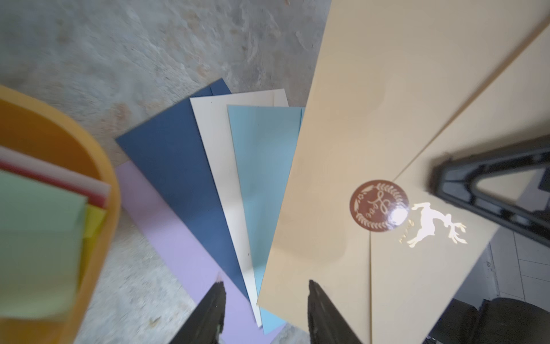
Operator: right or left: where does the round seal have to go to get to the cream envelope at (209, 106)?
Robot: left
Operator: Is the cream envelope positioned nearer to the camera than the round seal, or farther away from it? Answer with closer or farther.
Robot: farther
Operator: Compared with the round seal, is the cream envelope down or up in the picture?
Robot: up
